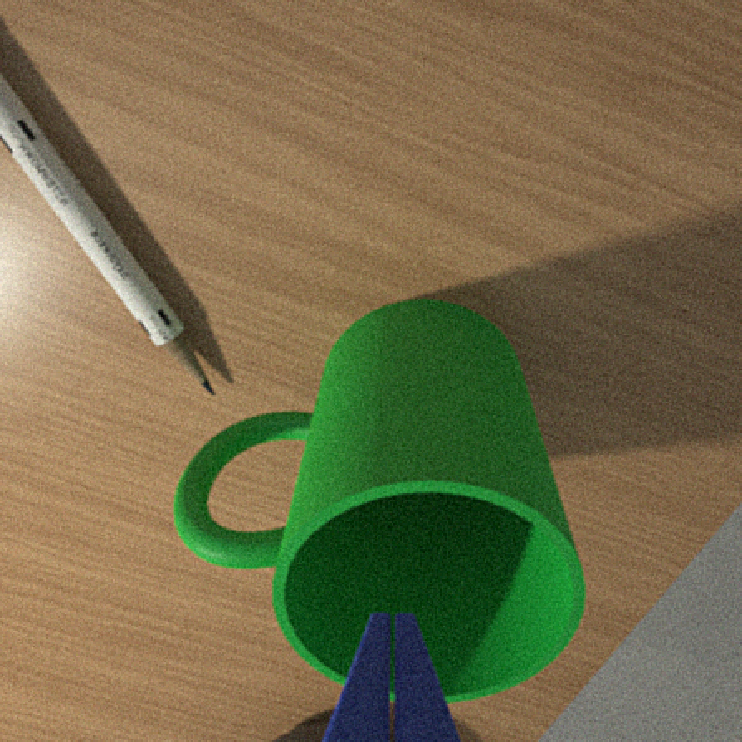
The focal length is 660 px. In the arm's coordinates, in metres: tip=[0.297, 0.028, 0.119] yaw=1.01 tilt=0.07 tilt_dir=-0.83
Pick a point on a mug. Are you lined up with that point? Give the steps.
Mug: at (410, 551)
Where the gripper would land: (401, 334)
Error right in the image ≈ 0.005 m
Error up in the image ≈ -0.061 m
Image right, in the arm's axes = (cos(yaw), sin(yaw)) = (cos(1.01), sin(1.01)) = (0.532, 0.847)
Image up, in the arm's axes = (-sin(yaw), cos(yaw)) = (-0.847, 0.532)
Move = error right × image right + error up × image up = 0.005 × (0.532, 0.847) + (-0.061) × (-0.847, 0.532) = (0.054, -0.028) m
New position = tip + move = (0.297, 0.028) + (0.054, -0.028) = (0.351, 0.000) m
Length of the move = √(0.054² + (-0.028)²) = 0.061 m
Lined up (within 0.02 m)? 0.061 ≥ 0.02, so no
